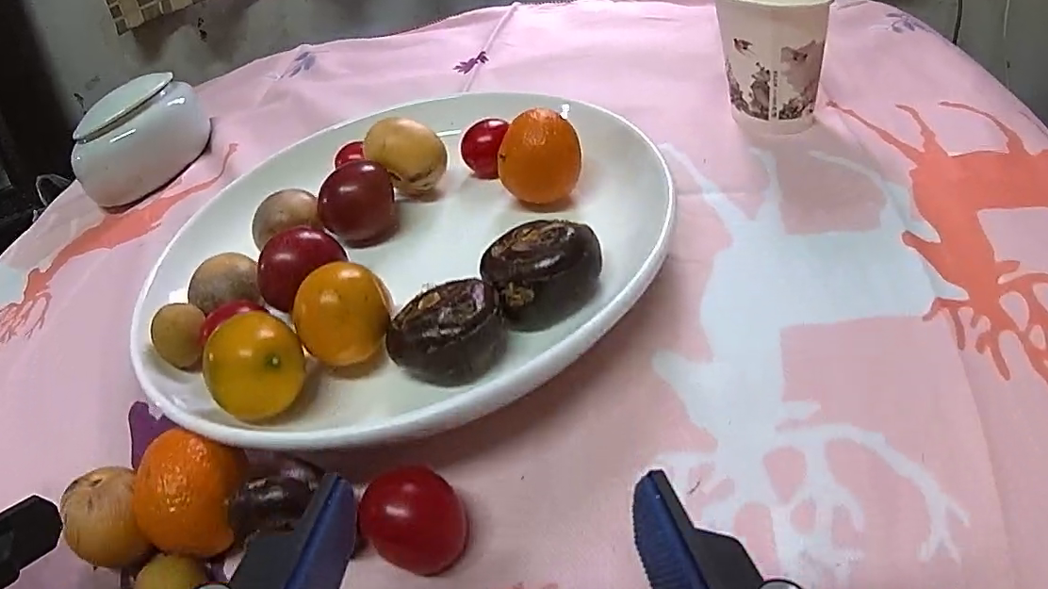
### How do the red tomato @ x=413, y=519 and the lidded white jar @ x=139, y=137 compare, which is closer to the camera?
The red tomato.

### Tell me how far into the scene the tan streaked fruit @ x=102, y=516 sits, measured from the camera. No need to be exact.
17 cm.

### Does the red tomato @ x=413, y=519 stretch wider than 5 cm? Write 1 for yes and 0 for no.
0

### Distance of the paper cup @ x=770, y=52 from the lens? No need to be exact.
26 cm.

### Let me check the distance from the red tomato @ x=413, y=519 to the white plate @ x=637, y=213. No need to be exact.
16 cm.

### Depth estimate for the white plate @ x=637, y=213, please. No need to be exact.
24 cm.

